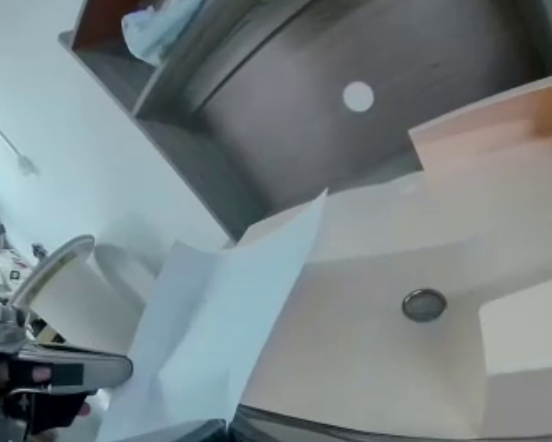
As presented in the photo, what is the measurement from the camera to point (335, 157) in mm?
499

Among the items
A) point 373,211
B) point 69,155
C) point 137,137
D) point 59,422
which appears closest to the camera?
point 59,422

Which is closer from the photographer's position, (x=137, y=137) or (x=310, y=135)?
(x=310, y=135)

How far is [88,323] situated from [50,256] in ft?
0.951

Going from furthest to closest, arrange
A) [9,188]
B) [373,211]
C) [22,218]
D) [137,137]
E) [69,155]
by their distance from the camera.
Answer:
[22,218] → [9,188] → [69,155] → [137,137] → [373,211]

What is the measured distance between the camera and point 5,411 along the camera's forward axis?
86 millimetres

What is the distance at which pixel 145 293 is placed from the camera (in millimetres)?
1300

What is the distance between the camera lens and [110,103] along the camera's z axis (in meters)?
0.643

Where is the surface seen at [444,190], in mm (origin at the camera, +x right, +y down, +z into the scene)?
(187, -42, 272)

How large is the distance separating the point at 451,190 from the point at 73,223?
161.8cm

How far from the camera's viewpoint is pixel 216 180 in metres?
0.544

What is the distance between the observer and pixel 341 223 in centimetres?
33.2

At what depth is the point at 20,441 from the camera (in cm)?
8.5

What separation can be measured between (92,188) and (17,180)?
3.139ft

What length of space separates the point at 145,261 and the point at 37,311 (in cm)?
53.1

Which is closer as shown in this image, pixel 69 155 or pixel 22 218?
pixel 69 155

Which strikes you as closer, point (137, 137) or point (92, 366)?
point (92, 366)

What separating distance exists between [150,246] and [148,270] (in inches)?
7.67

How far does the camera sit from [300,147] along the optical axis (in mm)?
513

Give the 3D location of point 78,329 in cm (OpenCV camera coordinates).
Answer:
(-72.2, 36.3, 68.3)

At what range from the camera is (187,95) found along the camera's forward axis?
20.19 inches

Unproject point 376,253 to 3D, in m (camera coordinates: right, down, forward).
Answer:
(0.103, 0.029, 0.256)

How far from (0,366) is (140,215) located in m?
0.863
